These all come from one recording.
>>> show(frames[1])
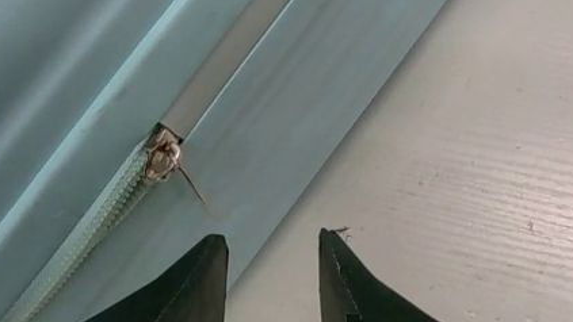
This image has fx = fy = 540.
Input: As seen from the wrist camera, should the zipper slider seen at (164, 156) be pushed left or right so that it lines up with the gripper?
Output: right
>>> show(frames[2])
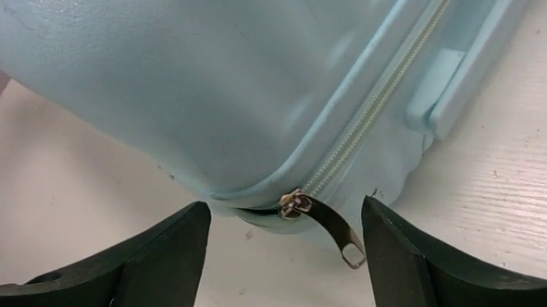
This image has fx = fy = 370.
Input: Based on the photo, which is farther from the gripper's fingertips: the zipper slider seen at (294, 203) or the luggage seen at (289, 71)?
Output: the luggage
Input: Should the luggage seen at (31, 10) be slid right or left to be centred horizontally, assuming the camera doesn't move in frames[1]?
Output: right
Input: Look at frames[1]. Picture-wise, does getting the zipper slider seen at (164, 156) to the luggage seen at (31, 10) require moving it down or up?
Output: up
